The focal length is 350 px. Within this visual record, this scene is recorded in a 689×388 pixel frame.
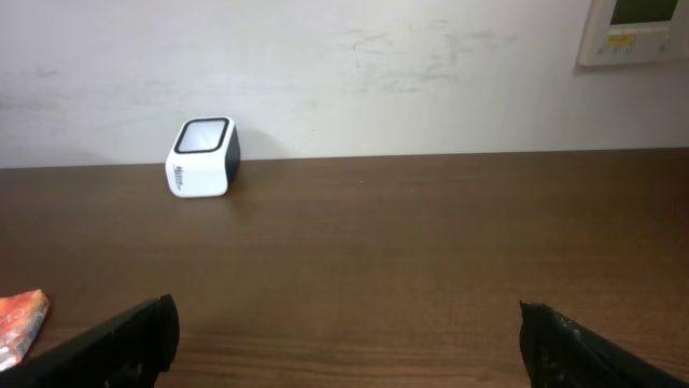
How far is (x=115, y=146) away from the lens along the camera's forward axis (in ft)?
2.173

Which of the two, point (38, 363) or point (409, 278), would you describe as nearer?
point (38, 363)

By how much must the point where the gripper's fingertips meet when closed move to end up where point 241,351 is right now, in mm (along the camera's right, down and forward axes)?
(-84, 99, 198)

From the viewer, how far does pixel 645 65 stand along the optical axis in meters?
0.550

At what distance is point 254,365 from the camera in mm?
279

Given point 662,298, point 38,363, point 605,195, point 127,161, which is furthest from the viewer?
point 127,161

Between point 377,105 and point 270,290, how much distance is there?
374mm

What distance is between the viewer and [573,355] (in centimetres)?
7.4

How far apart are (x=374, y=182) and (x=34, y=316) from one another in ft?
1.391

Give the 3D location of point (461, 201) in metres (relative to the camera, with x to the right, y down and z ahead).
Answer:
(0.166, 0.011, 0.483)

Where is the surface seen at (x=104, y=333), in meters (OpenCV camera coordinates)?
(-0.049, 0.029, 0.071)

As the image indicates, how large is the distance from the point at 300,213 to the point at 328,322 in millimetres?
193

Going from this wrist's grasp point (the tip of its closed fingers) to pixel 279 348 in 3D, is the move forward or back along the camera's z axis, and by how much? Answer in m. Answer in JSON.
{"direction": "forward", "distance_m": 0.197}

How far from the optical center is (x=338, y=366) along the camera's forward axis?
0.275 meters

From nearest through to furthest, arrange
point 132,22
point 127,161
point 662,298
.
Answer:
point 662,298
point 132,22
point 127,161

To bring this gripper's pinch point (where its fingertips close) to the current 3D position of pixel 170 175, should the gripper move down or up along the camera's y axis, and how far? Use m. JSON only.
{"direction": "up", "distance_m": 0.061}

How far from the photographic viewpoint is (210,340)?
0.304 metres

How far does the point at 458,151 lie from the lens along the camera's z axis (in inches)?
24.79

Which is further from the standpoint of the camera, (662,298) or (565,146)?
(565,146)

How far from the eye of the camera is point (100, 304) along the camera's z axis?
0.349m

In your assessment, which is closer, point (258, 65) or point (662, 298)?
point (662, 298)

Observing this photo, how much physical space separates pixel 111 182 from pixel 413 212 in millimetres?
521

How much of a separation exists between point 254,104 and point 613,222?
55.1 centimetres

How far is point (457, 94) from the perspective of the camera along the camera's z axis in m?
0.583

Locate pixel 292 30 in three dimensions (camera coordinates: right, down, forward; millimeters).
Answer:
(-78, -256, 550)

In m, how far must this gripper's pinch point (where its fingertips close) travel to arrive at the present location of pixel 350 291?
0.259

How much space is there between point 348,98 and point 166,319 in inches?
21.35
